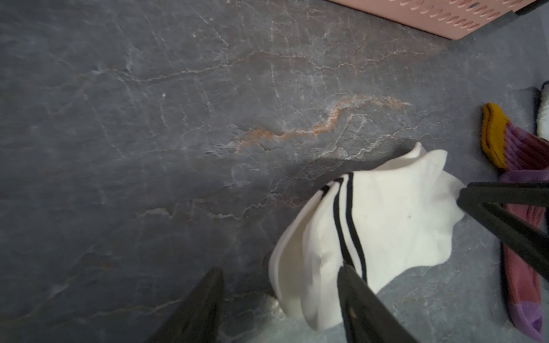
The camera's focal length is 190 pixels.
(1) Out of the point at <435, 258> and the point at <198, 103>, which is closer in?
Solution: The point at <198, 103>
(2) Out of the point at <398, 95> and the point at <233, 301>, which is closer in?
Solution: The point at <233, 301>
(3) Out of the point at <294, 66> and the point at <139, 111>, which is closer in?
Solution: The point at <139, 111>
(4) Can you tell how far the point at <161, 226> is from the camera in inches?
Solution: Approx. 3.7 inches
